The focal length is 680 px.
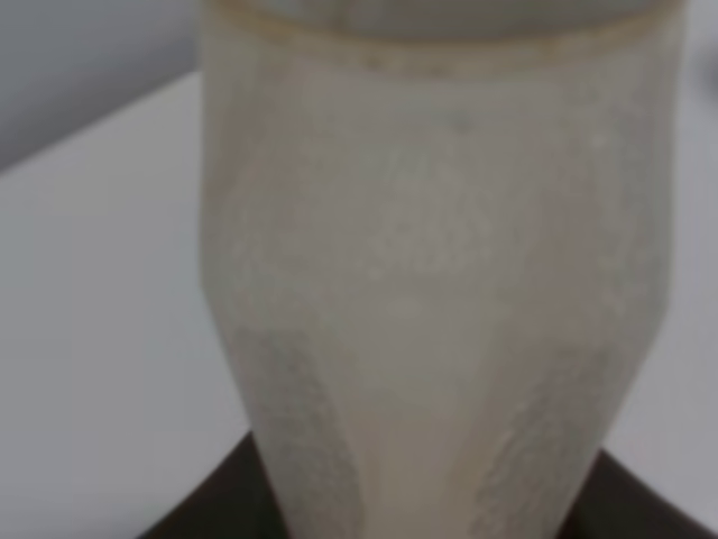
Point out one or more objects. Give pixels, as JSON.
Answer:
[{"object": "bottle", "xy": [439, 281]}]

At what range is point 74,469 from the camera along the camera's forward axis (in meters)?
0.17

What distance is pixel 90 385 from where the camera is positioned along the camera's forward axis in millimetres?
185

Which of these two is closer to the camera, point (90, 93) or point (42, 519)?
point (42, 519)

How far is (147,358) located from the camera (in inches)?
7.58

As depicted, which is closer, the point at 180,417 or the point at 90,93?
the point at 180,417

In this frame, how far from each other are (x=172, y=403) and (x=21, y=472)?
0.04 metres

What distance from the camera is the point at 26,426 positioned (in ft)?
0.57

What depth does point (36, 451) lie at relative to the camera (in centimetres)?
17.1

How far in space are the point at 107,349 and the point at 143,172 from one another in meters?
0.09

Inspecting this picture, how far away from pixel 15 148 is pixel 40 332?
0.412 ft

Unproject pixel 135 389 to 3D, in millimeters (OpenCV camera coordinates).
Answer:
(-62, 31, 185)

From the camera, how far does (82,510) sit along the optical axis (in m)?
0.16

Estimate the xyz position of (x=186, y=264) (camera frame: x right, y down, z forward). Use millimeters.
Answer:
(-58, -3, 222)

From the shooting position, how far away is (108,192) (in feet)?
0.81

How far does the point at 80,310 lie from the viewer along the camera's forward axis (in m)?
0.20

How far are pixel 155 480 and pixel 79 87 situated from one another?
193mm
